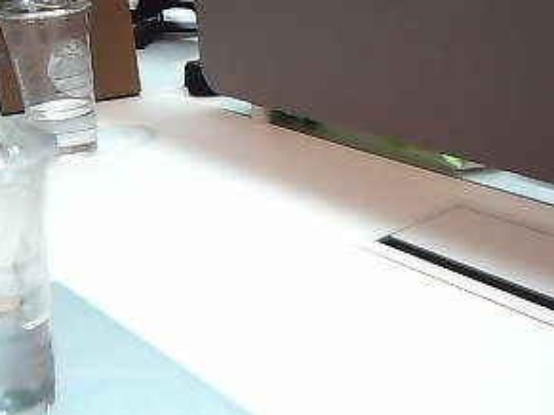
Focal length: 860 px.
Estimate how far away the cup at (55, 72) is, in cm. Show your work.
Actual size ≈ 7.7 cm
Edges: (17, 75), (93, 71)
Apparent size = √((93 − 17)² + (75 − 71)²) = 76 px
Distance from the camera = focal length × actual size / apparent size = 860 × 7.7 / 76 = 87.1 cm
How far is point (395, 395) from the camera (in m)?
0.47
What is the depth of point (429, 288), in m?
0.58
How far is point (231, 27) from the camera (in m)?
0.94
